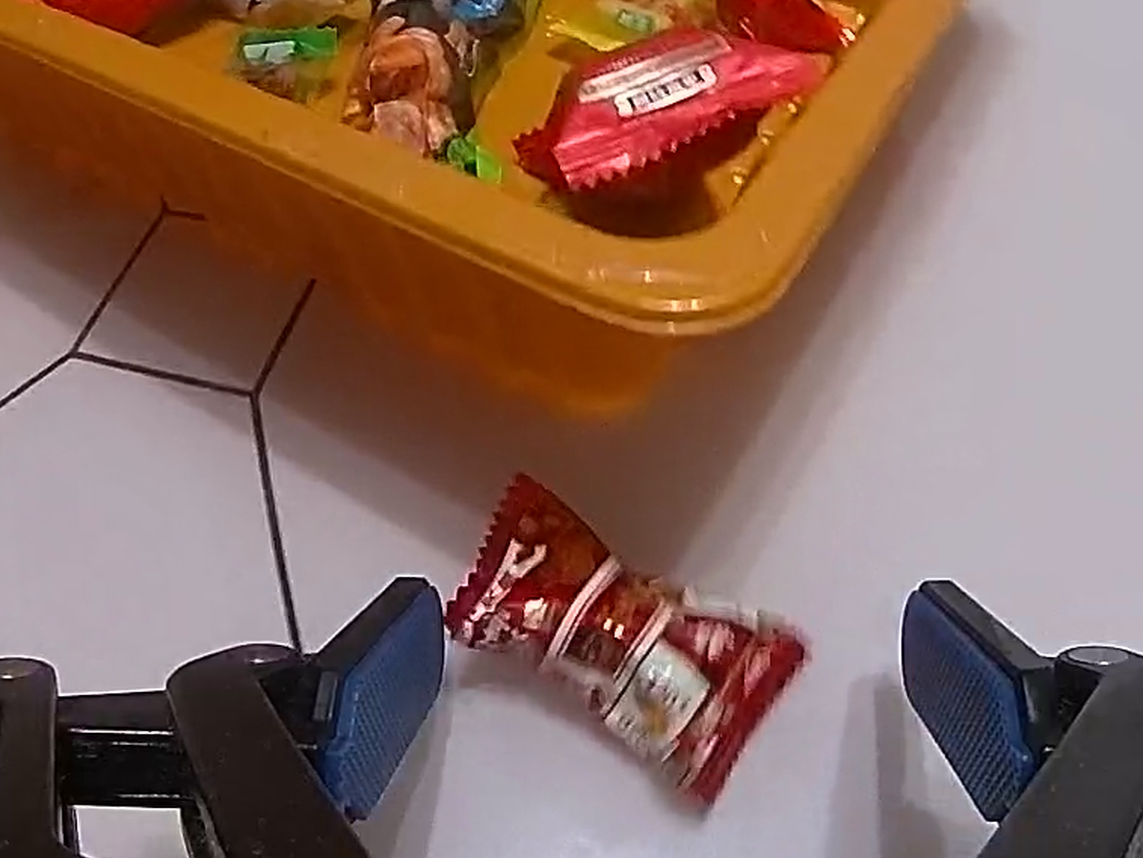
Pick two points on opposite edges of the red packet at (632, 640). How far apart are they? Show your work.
Physical size ≈ 5.2 cm
Opposite edges: (483, 544), (759, 723)
Size in the image = √((759 - 483)² + (723 - 544)²) = 329 px
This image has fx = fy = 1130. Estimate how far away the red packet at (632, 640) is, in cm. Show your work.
Depth = focal length × physical size / size in the image = 1130 × 5.2 / 329 = 17.9 cm
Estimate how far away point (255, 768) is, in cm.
7.4
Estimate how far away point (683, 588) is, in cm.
18.5
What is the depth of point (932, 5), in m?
0.196
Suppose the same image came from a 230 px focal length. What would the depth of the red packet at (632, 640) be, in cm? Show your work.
Depth = focal length × physical size / size in the image = 230 × 5.2 / 329 = 3.6 cm
